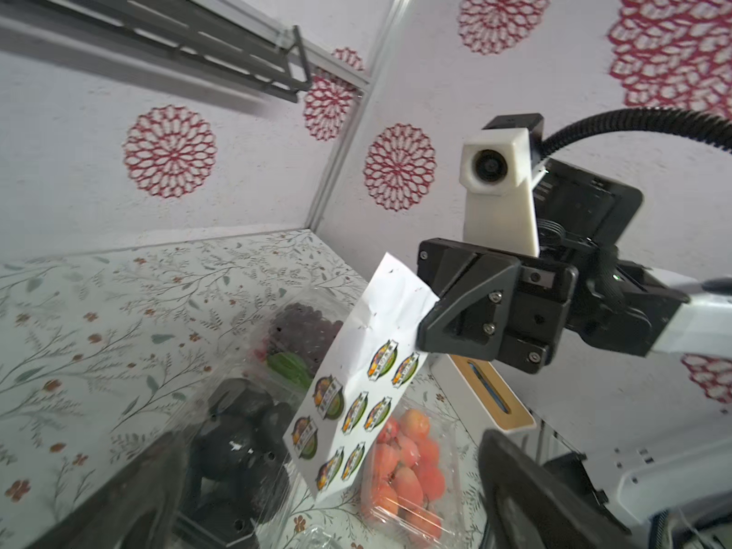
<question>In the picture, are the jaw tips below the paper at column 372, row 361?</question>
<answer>Yes.</answer>
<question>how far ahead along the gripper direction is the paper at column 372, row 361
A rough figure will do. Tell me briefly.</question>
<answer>Around 5 cm forward.</answer>
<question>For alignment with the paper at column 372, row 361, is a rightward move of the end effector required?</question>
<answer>yes</answer>
